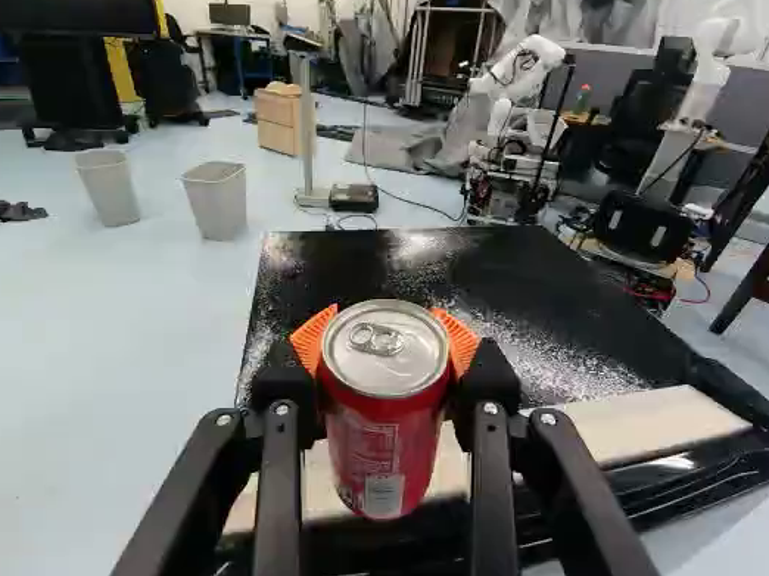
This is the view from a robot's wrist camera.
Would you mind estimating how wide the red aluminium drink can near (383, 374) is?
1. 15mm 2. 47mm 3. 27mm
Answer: 2.
